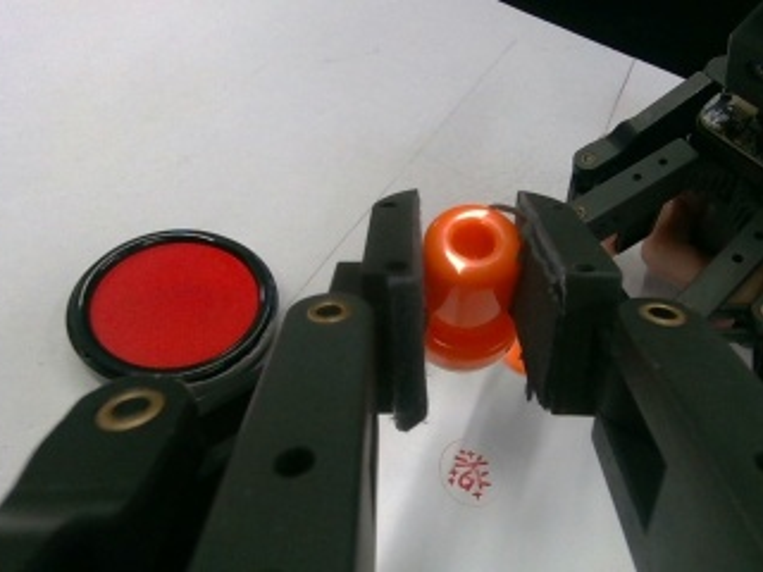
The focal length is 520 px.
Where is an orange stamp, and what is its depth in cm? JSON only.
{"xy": [470, 287], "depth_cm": 9.4}
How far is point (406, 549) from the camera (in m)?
0.163
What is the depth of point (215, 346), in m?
0.177
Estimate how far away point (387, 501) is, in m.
0.170
